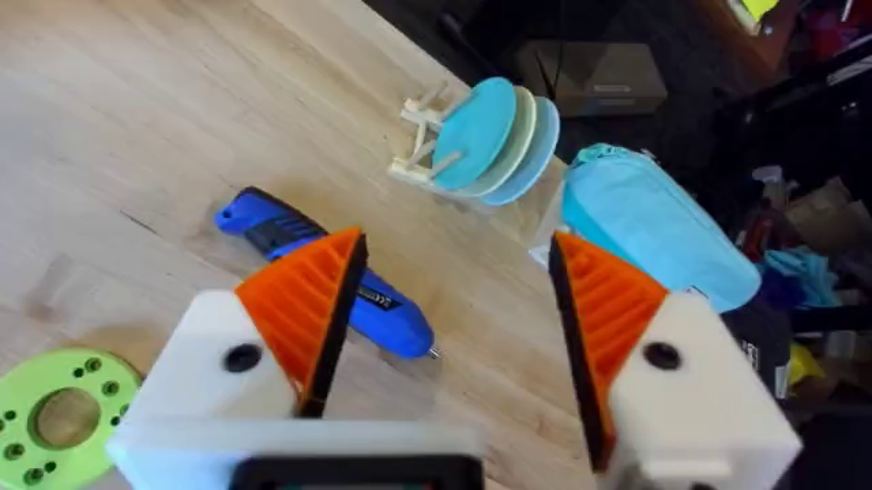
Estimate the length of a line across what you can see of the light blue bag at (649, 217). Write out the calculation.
Actual span ≈ 22.1 cm
Edges: (568, 168), (759, 284)
Span in pixels = sqrt((759 - 568)^2 + (284 - 168)^2) = 223 px
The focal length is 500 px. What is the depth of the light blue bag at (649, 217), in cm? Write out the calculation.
Depth = focal length * actual span / span in pixels = 500 * 22.1 / 223 = 49.6 cm
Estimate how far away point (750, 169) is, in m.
2.23
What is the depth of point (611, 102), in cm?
192.8
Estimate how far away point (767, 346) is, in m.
0.60
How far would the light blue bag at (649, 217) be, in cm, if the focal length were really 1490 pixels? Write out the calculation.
Depth = focal length * actual span / span in pixels = 1490 * 22.1 / 223 = 147.7 cm
